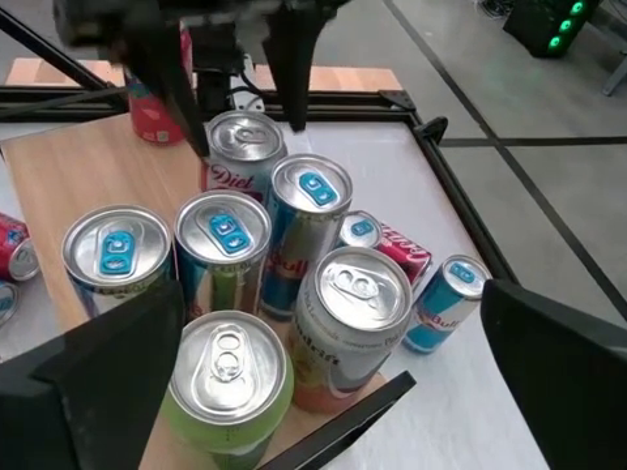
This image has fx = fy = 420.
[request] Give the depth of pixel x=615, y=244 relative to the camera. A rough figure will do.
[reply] 207 cm
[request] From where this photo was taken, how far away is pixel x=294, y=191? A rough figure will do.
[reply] 25 cm
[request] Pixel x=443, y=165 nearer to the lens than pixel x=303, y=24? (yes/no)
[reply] no
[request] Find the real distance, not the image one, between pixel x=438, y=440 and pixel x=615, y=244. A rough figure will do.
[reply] 209 cm
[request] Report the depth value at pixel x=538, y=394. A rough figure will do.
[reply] 9 cm
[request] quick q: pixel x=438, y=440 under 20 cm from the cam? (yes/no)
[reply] no
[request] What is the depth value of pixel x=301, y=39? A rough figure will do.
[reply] 27 cm
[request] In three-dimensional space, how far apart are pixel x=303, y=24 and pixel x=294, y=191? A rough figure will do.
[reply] 11 cm
